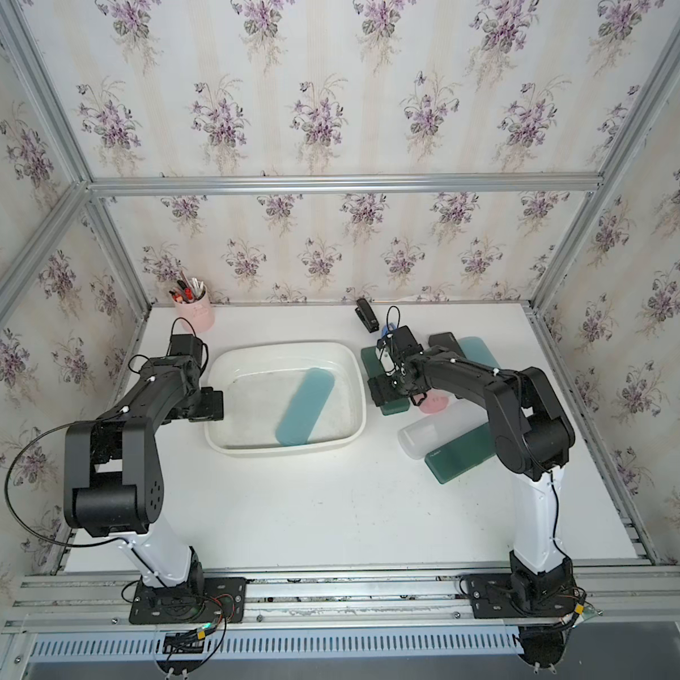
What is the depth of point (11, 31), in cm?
72.0
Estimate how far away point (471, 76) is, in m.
0.834
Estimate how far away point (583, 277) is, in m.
1.076
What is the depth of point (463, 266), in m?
1.191
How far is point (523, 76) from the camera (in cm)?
82.9
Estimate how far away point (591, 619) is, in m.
0.705
